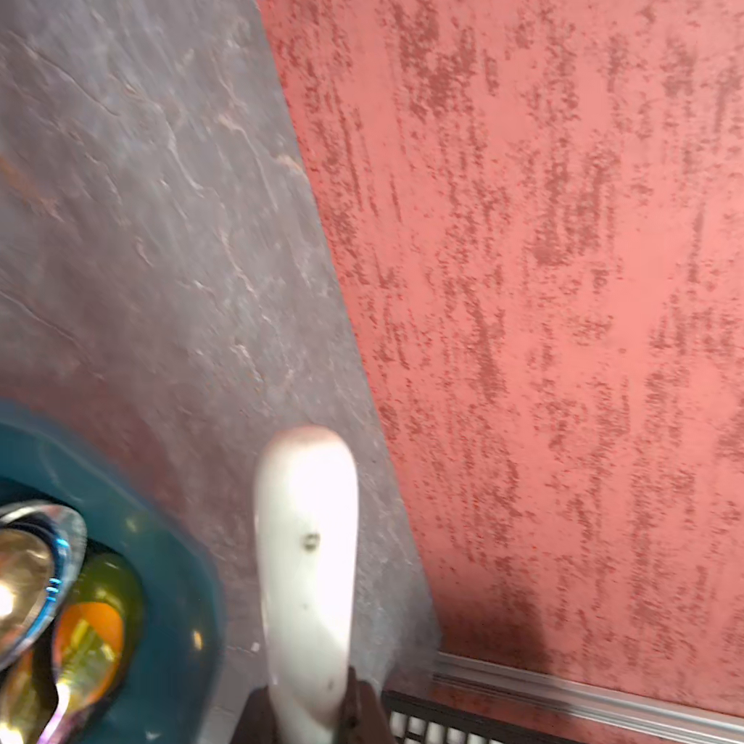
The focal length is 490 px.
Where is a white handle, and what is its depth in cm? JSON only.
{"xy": [304, 487], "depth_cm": 6.6}
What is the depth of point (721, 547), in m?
0.49
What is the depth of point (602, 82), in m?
0.32
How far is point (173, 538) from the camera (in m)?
0.19
